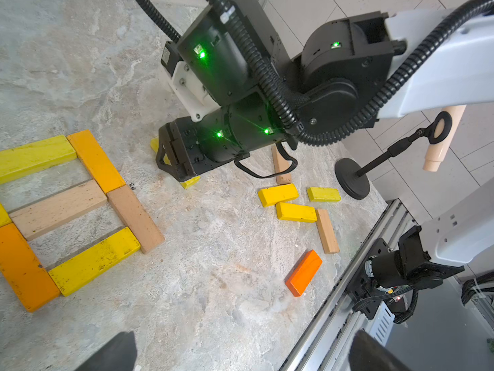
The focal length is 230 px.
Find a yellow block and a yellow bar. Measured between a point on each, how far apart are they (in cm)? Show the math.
Yellow block: at (5, 165), depth ≈ 25.2 cm
Yellow bar: at (80, 269), depth ≈ 24.6 cm
Gap across the image ≈ 13.9 cm
Depth gap = 25.2 - 24.6 = 0.6 cm
Straight-line distance = √(gap across the image² + depth gap²) = √(13.9² + 0.6²) = 13.9 cm
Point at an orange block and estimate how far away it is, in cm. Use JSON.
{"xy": [30, 281], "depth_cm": 22.5}
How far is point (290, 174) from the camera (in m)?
0.49
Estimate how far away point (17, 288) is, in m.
0.22
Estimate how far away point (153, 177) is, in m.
0.34
